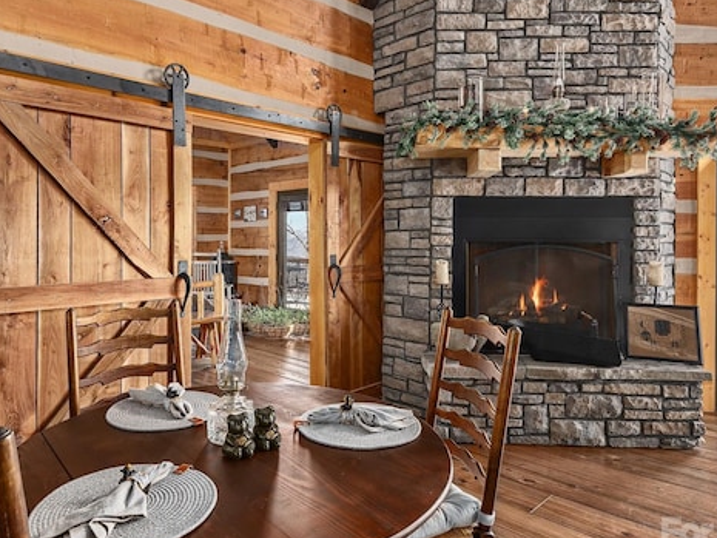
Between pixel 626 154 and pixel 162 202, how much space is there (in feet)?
9.13

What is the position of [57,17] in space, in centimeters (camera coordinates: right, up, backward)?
(-146, 122, -230)

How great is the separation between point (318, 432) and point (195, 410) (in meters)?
0.42

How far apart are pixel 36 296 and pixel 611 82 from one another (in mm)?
3681

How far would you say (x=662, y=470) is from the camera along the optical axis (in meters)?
3.01

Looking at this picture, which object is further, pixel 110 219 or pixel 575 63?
pixel 575 63

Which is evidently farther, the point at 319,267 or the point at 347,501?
the point at 319,267

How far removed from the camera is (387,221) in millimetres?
4038

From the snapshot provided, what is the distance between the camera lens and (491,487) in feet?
5.06

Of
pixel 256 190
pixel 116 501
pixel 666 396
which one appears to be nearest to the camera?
pixel 116 501

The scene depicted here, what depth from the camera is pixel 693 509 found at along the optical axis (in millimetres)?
2615

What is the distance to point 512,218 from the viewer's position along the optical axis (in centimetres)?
359

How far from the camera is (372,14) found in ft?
13.1

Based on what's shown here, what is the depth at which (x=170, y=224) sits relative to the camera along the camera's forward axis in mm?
2813

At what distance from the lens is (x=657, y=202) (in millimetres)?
3512

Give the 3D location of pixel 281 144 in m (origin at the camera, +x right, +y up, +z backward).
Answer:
(-1.11, 1.78, -7.07)

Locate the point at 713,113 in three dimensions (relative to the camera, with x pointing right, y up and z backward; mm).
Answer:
(2010, 894, -2977)

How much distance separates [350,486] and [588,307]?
9.57 ft

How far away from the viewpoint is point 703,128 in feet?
9.89

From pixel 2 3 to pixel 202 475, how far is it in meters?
2.28

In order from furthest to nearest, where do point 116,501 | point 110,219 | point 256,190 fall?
point 256,190, point 110,219, point 116,501

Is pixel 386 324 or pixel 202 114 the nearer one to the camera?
pixel 202 114

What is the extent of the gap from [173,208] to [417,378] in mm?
2098
